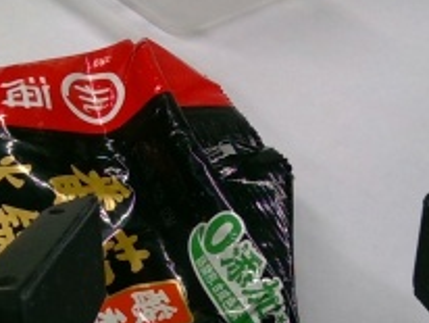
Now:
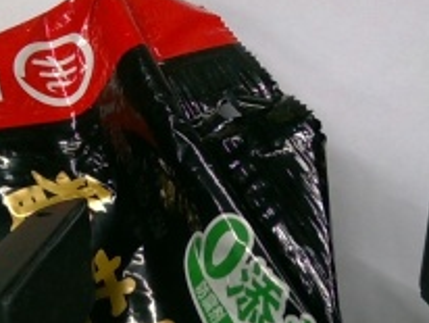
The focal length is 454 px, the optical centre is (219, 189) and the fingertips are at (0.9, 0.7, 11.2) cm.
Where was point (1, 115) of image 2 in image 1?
[49, 120]
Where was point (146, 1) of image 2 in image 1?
[169, 62]
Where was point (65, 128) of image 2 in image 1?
[98, 139]
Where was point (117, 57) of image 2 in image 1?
[147, 97]
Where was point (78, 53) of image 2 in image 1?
[111, 87]
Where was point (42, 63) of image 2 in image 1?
[81, 89]
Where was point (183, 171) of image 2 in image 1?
[192, 182]
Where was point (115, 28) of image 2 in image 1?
[147, 76]
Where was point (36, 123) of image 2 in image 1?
[74, 132]
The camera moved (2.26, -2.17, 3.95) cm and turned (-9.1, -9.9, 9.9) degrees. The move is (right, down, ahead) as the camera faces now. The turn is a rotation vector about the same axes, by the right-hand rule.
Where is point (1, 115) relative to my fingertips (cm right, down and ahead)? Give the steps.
Same point in image 1: (49, 120)
Lens distortion: small
Corrected for the turn = (49, 120) rotated by (9.1, 9.9, -9.9) degrees = (115, 73)
Parallax in x = 115 - 1 = 114 px
Pixels from centre = 115 - 219 = -104 px
Depth = (focal length * move right - pixels from centre * move ahead) / parallax = (454 * 2.26 - (-104) * 3.95) / 114 = (1026.04 - (-410.8)) / 114 = 1436.84 / 114 = 12.6 cm
Right of the camera = (x - centre x) * depth / focal length = (1 - 219) * 12.6 / 454 = -6.1 cm
Down from the camera = (y - centre y) * depth / focal length = (115 - 189) * 12.6 / 454 = -2.1 cm
Offset = (right, down, depth) - fingertips = (-6.1, -2.1, 12.6) - (0.9, 0.7, 11.2) = (-7.0, -2.8, 1.4) cm
Between the fingers? no
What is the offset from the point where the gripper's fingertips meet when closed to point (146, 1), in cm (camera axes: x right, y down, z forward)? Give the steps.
Same point in image 1: (169, 62)
Lens distortion: small
Corrected for the turn = (169, 62) rotated by (9.1, 9.9, -9.9) degrees = (218, -14)
Parallax in x = 218 - 146 = 72 px
Pixels from centre = 218 - 219 = -1 px
Depth = (focal length * move right - pixels from centre * move ahead) / parallax = (454 * 2.26 - (-1) * 3.95) / 72 = (1026.04 - (-3.95)) / 72 = 1029.99 / 72 = 14.3 cm
Right of the camera = (x - centre x) * depth / focal length = (146 - 219) * 14.3 / 454 = -2.3 cm
Down from the camera = (y - centre y) * depth / focal length = (1 - 189) * 14.3 / 454 = -5.9 cm
Offset = (right, down, depth) - fingertips = (-2.3, -5.9, 14.3) - (0.9, 0.7, 11.2) = (-3.2, -6.6, 3.1) cm
Between the fingers? no
